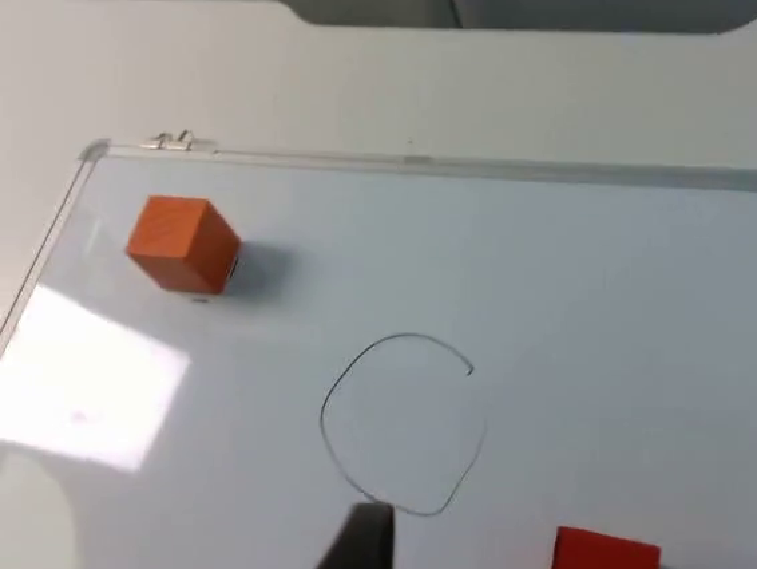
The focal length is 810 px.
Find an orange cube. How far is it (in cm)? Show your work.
Location: (182, 244)
Edge pixels: (136, 225), (233, 262)
Size in pixels = √((233 - 136)² + (262 - 225)²) = 104 px
Real size ≈ 7.0 cm
Distance from the camera = focal length × real size / size in pixels = 810 × 7.0 / 104 = 54.5 cm
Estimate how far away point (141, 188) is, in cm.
66.2
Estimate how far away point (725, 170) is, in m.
0.54
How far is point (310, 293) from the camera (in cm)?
57.3
